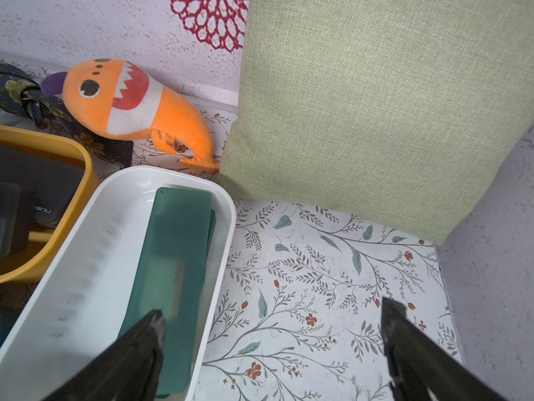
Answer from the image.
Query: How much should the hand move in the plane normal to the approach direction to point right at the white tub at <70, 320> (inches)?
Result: left by 8.8, then down by 5.4
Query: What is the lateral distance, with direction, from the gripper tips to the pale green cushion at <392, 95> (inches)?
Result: right by 4.9
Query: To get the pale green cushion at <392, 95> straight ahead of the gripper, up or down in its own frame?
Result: up
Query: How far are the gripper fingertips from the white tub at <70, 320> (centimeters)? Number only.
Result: 28.0
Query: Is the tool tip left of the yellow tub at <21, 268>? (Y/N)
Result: N
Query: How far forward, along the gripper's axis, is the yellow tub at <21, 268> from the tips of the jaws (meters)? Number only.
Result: 0.095
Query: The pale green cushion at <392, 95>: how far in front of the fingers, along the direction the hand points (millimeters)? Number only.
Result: 194
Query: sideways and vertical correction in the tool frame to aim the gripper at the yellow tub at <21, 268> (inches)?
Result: left by 9.3, then down by 2.4
